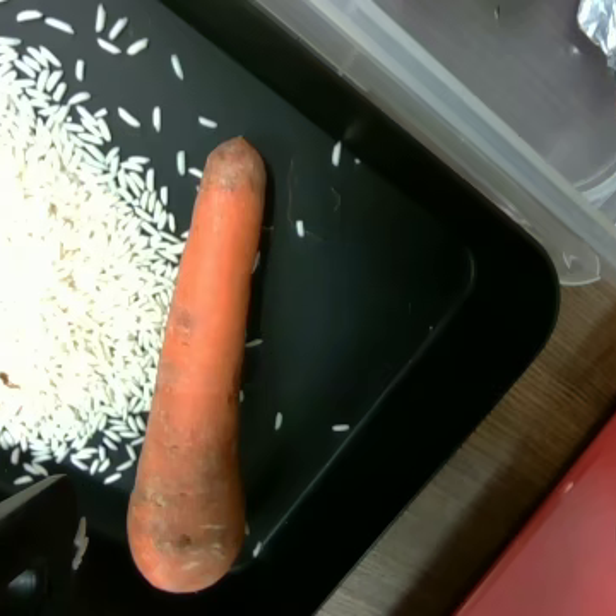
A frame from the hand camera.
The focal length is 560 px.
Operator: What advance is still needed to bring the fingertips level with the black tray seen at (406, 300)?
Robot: 10.8 cm.
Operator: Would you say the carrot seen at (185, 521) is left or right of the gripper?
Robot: Left.
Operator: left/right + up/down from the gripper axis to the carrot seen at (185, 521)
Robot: Left by 5.2 cm / down by 6.1 cm.
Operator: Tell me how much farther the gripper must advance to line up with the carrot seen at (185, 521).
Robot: 5.3 cm.
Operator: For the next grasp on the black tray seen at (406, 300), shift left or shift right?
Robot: Right.
